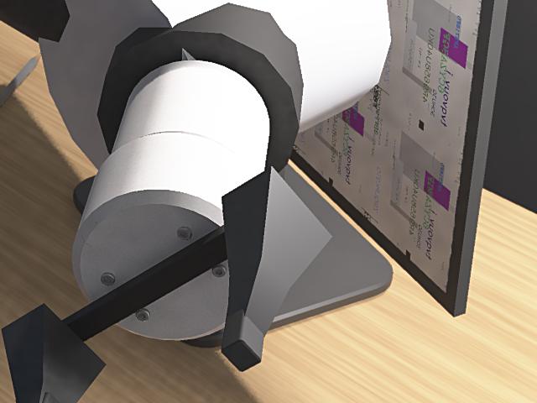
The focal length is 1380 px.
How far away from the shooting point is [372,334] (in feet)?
3.032

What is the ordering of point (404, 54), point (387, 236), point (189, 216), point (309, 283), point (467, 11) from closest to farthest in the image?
point (189, 216) < point (467, 11) < point (404, 54) < point (387, 236) < point (309, 283)

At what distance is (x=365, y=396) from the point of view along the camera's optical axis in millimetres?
872

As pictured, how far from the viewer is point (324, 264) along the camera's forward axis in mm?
972

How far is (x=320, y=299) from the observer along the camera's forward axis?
93.9cm

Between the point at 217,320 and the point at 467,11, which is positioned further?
the point at 467,11

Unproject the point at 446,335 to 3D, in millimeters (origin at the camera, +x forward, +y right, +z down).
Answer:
(926, 120, 90)

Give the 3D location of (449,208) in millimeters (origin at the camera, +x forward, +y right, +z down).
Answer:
(723, 95, 4)

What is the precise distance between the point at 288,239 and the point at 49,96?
2.574 feet

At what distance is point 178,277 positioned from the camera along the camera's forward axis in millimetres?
463

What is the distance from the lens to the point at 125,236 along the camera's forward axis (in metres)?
0.462

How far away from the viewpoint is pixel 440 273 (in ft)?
2.453

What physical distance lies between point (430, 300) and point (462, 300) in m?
0.213

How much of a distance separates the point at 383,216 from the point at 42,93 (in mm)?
487

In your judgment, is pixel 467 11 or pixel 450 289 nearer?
pixel 467 11

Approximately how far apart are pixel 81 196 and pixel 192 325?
568mm

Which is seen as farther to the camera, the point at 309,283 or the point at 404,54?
the point at 309,283

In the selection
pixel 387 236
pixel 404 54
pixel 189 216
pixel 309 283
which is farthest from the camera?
pixel 309 283

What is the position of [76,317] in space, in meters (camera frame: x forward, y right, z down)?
(0.477, -0.066, 0.040)

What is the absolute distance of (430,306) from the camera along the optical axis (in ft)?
3.121

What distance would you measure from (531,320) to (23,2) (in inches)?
18.99

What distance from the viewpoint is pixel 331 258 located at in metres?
0.979

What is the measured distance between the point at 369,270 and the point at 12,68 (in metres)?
0.426
